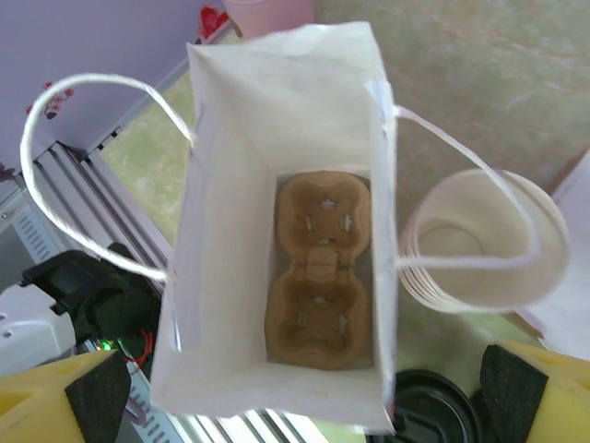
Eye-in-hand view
To stop the brown moulded-pulp two-cup carrier at x=318, y=277 from being pushed sideways into the round black plastic lid at x=429, y=406, which side of the brown moulded-pulp two-cup carrier at x=318, y=277 should a stopper go on, left or right, as the camera sees it?
1: left
2: right
Answer: 2
Suppose the brown moulded-pulp two-cup carrier at x=318, y=277 gets towed away from the round black plastic lid at x=429, y=406. Which side of the brown moulded-pulp two-cup carrier at x=318, y=277 is at the back, left or right?
1: left
2: right
Answer: 2
Which of the round black plastic lid at x=429, y=406 or the brown moulded-pulp two-cup carrier at x=318, y=277 would a wiper moving upward from the image's bottom border reach sooner?
1: the round black plastic lid
2: the brown moulded-pulp two-cup carrier
Answer: 1
